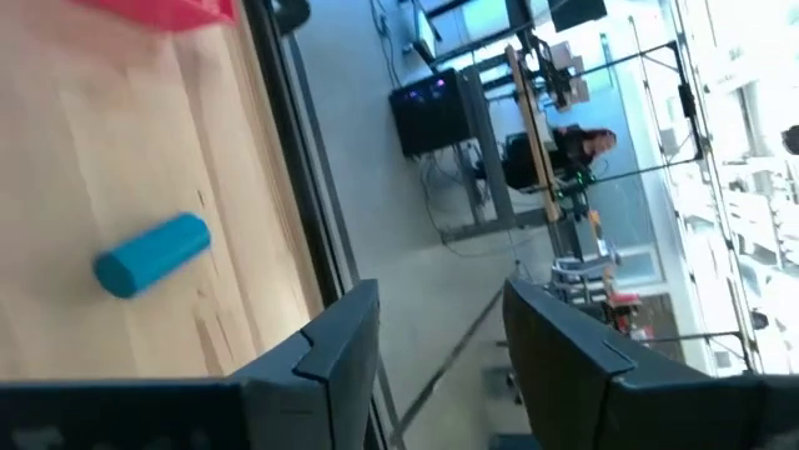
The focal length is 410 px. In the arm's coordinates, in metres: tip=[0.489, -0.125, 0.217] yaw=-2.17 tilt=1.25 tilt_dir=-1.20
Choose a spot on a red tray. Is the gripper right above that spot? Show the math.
Red tray: pixel (190, 19)
Where the gripper would land: (51, 374)
Error right in the image ≈ -0.026 m (measured in the arm's xy plane; from this camera angle, the point appears right of the landing spot)
Error up in the image ≈ 0.238 m
Image right, in the arm's axes = (cos(yaw), sin(yaw)) = (cos(-2.17), sin(-2.17)) = (-0.564, -0.826)
Image up, in the arm's axes = (-sin(yaw), cos(yaw)) = (0.826, -0.564)
Move = error right × image right + error up × image up = -0.026 × (-0.564, -0.826) + 0.238 × (0.826, -0.564) = (0.211, -0.113) m
Goal = tip + move = (0.489, -0.125) + (0.211, -0.113) = (0.700, -0.238) m
Distance to move = √(0.211² + (-0.113)²) = 0.239 m
Lined up (within 0.02 m)? 0.239 ≥ 0.02, so no
